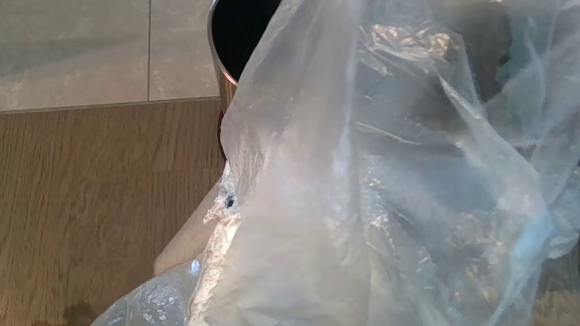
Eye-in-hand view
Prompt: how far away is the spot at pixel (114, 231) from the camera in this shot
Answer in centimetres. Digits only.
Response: 67.8

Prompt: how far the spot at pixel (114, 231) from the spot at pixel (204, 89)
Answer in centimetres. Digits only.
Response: 29.7

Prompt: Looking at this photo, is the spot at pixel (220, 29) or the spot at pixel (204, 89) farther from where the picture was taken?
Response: spot at pixel (204, 89)

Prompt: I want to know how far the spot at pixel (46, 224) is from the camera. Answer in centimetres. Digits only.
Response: 67.1

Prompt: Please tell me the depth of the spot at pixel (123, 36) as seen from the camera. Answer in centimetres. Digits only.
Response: 79.7

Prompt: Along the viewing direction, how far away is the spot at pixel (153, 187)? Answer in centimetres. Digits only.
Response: 70.7

